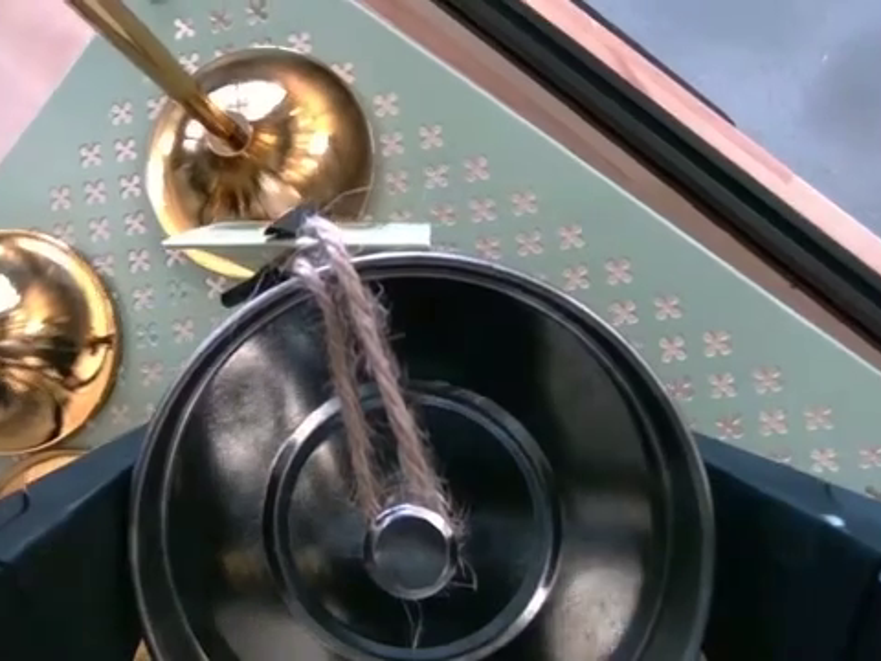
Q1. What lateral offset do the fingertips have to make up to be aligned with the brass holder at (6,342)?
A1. left: 0.109m

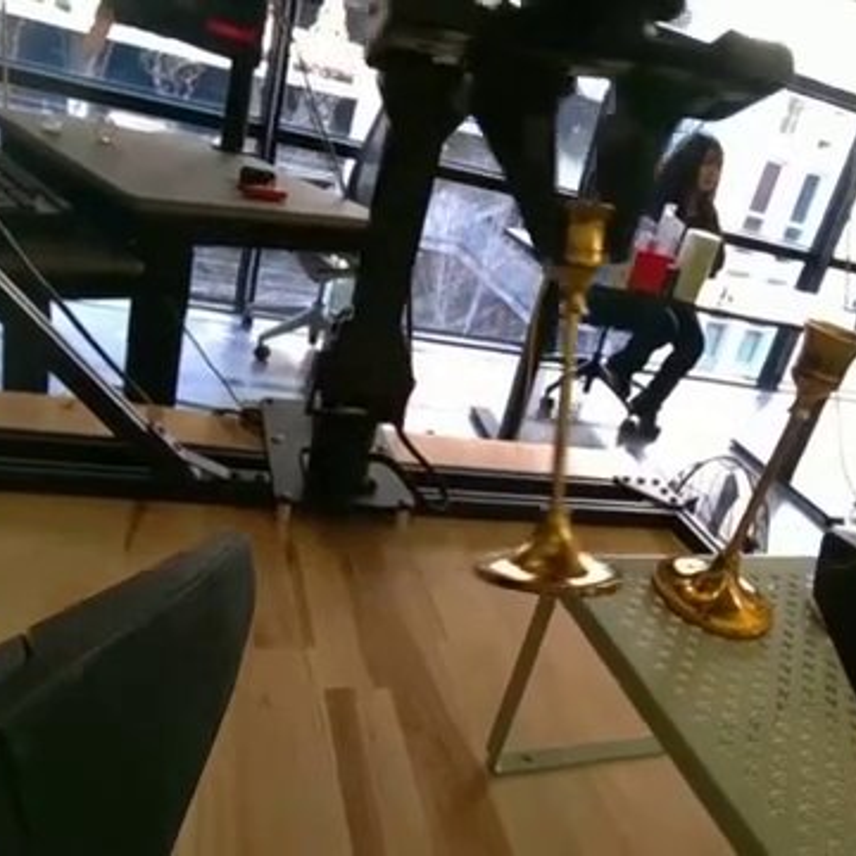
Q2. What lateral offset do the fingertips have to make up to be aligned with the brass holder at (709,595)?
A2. right: 0.112m

